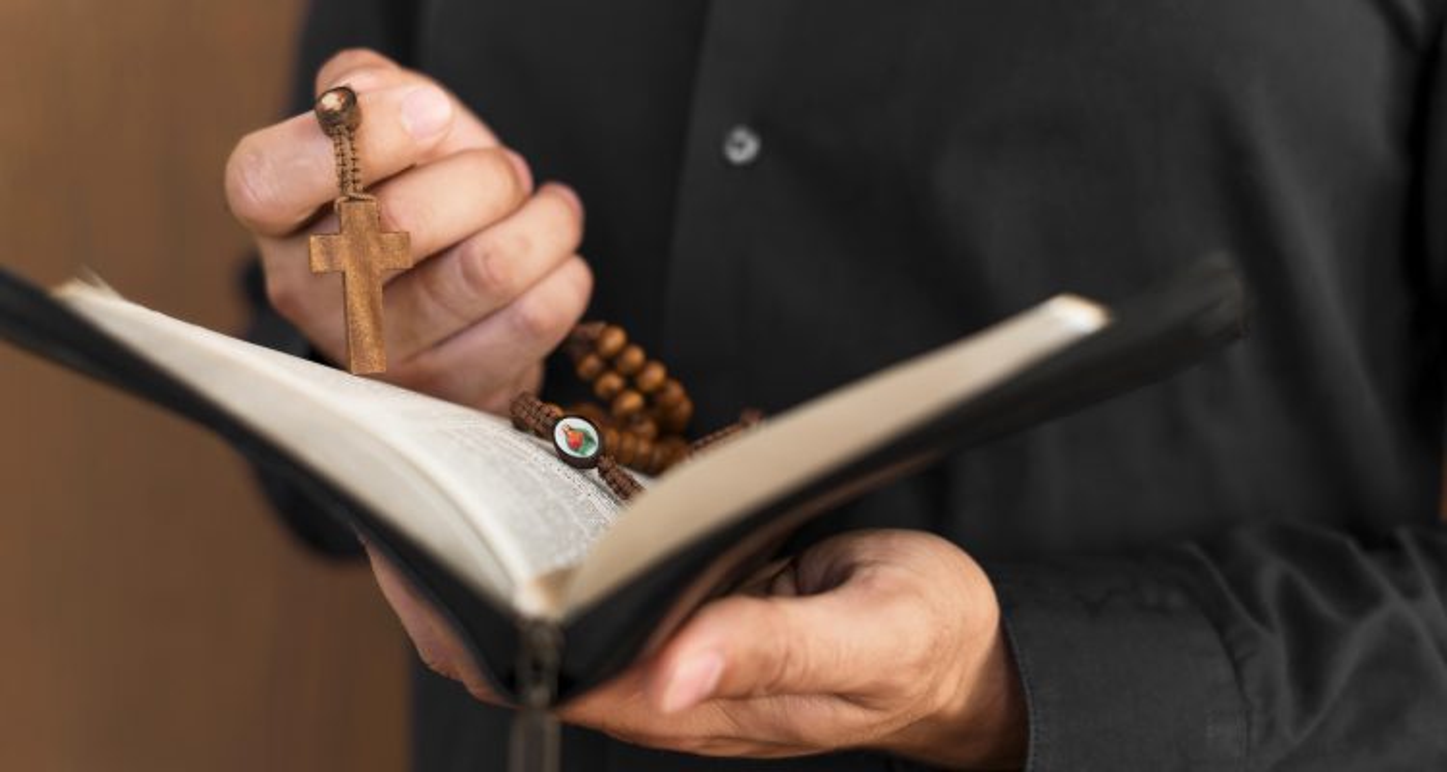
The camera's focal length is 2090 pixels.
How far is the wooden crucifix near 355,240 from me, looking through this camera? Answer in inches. Roughly 19.8 inches
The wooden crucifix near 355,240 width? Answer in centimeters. Roughly 2.3 centimeters
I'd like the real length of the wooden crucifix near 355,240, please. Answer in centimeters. Roughly 6.8 centimeters
